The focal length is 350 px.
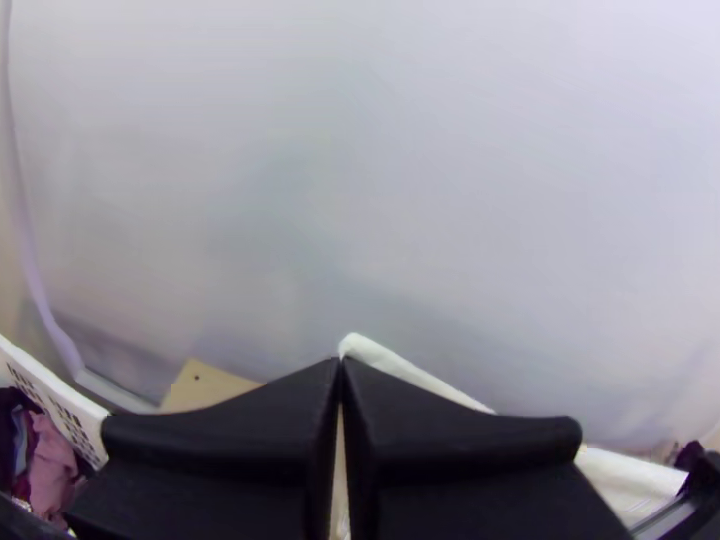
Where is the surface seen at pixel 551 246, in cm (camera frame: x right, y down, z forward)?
(22.5, -2.8, 36.0)

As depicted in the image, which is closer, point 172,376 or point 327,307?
point 327,307

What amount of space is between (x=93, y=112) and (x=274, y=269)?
316mm

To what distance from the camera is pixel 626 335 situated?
0.418m

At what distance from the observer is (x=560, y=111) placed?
273mm

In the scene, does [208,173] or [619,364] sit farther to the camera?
[619,364]

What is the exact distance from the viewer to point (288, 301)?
0.445m

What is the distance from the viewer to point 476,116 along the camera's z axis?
0.958 feet

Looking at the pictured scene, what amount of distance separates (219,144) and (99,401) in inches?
30.13

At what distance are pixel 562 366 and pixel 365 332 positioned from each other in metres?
0.321

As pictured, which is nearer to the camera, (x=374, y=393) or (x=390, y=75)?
(x=374, y=393)

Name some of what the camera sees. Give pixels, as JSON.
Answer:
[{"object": "white cloth", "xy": [412, 371]}]

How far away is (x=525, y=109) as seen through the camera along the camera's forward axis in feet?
0.917

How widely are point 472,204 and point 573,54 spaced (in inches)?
7.79

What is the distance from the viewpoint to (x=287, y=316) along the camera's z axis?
0.459 meters

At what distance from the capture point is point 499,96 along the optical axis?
27.7 centimetres

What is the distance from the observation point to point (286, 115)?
0.307 m

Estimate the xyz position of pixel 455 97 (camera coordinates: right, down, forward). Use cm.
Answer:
(9.0, -16.0, 28.4)
